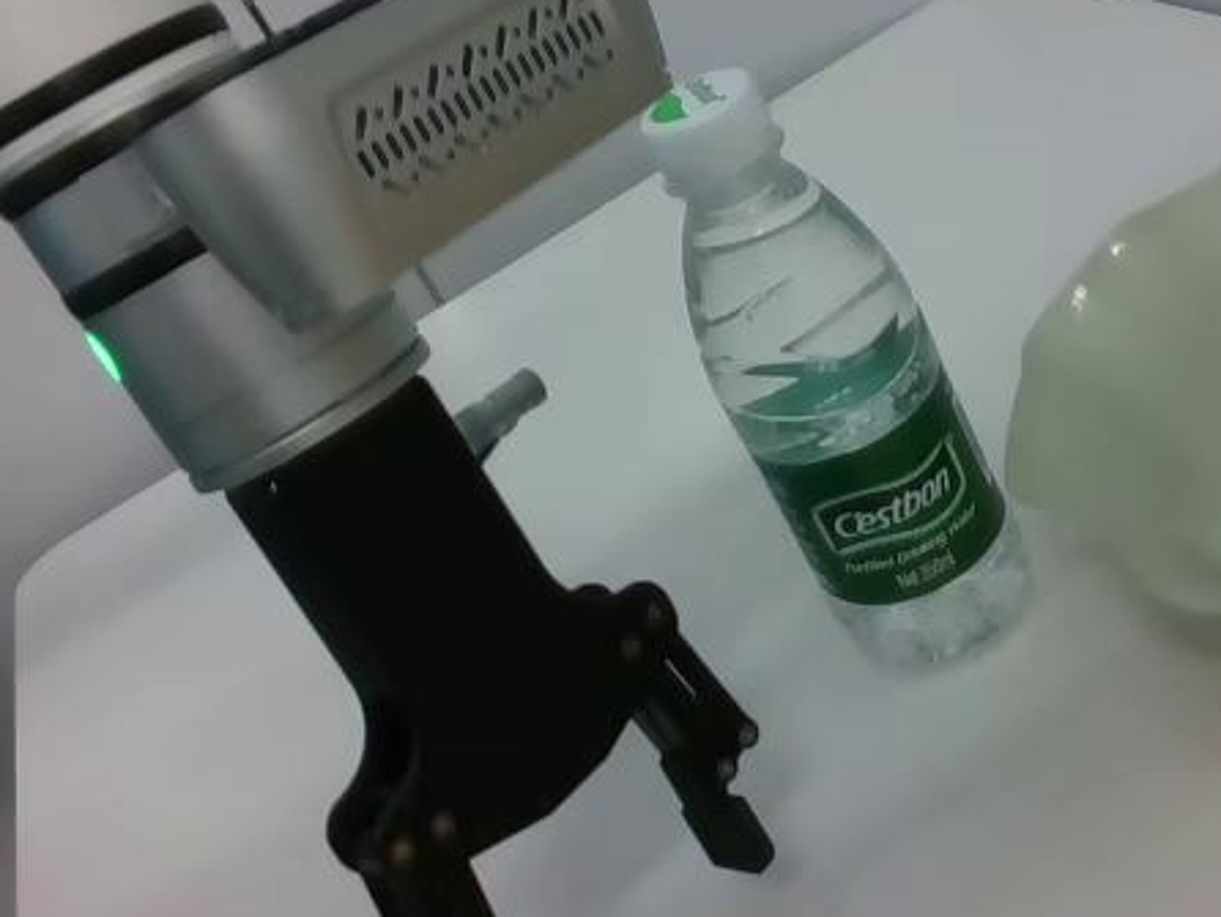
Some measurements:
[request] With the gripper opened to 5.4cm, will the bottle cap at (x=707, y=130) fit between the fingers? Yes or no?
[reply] Yes
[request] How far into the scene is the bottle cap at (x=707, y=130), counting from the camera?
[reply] 16in
